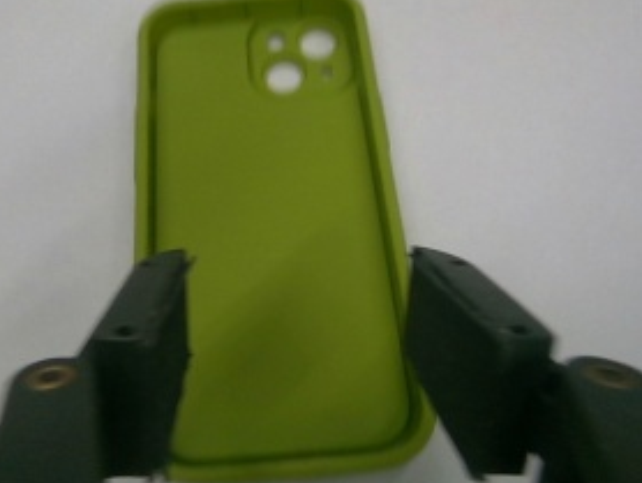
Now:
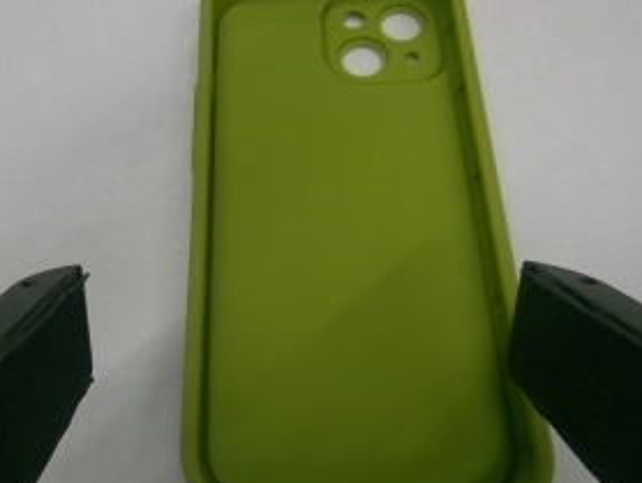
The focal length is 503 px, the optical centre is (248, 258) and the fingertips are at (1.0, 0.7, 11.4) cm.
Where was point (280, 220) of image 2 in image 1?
[214, 223]
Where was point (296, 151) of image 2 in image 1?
[227, 162]
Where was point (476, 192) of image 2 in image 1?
[378, 189]
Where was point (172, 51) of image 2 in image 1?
[115, 78]
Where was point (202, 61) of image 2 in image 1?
[140, 85]
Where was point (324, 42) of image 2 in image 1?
[250, 63]
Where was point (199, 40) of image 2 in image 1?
[138, 66]
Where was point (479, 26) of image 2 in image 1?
[383, 40]
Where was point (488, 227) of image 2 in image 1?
[386, 220]
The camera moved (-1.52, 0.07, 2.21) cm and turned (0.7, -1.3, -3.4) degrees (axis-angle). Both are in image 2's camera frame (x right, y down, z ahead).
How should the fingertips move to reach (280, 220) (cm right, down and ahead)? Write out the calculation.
In image 1: (214, 223)
Lens distortion: small
With the camera's turn undone = (214, 223) rotated by (-0.7, 1.3, 3.4) degrees = (227, 228)
Shift in x = 227 - 280 = -53 px
Pixels from centre = 227 - 248 = -21 px
Depth = (focal length * move right - pixels from centre * move ahead) / shift = (503 * (-1.52) - (-21) * 2.21) / (-53) = (-764.56 - (-46.41)) / (-53) = -718.15 / (-53) = 13.5 cm
Right of the camera = (x - centre x) * depth / focal length = (280 - 248) * 13.5 / 503 = 0.9 cm
Down from the camera = (y - centre y) * depth / focal length = (220 - 258) * 13.5 / 503 = -1.0 cm
From the fingertips = (right, down, depth) - fingertips = (0.9, -1.0, 13.5) - (1.0, 0.7, 11.4) = (-0.1, -1.7, 2.1) cm
Between the fingers? no
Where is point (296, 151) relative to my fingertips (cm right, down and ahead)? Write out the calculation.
In image 1: (227, 162)
Lens distortion: small
With the camera's turn undone = (227, 162) rotated by (-0.7, 1.3, 3.4) degrees = (244, 168)
Shift in x = 244 - 296 = -52 px
Pixels from centre = 244 - 248 = -4 px
Depth = (focal length * move right - pixels from centre * move ahead) / shift = (503 * (-1.52) - (-4) * 2.21) / (-52) = (-764.56 - (-8.84)) / (-52) = -755.72 / (-52) = 14.5 cm
Right of the camera = (x - centre x) * depth / focal length = (296 - 248) * 14.5 / 503 = 1.4 cm
Down from the camera = (y - centre y) * depth / focal length = (151 - 258) * 14.5 / 503 = -3.1 cm
From the fingertips = (right, down, depth) - fingertips = (1.4, -3.1, 14.5) - (1.0, 0.7, 11.4) = (0.4, -3.8, 3.1) cm
Between the fingers? no
